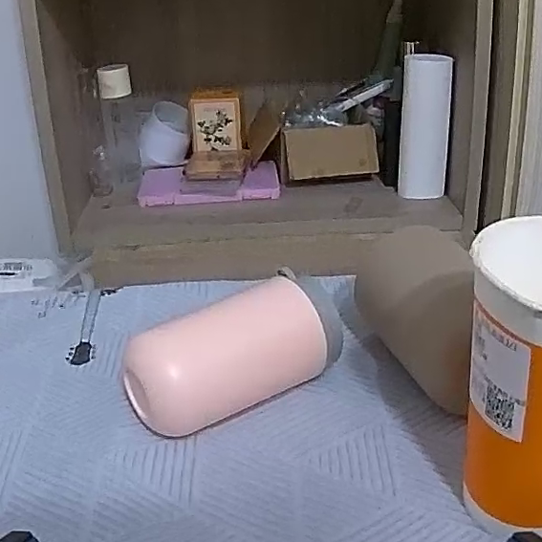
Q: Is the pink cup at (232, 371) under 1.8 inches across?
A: Nope
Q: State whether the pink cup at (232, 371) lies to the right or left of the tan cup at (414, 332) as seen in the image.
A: Left
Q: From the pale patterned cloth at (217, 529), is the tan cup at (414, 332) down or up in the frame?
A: Up
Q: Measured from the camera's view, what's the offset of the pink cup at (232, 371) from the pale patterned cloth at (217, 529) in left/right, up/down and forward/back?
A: Right: 0.2 inches, up: 3.0 inches, forward: 1.5 inches
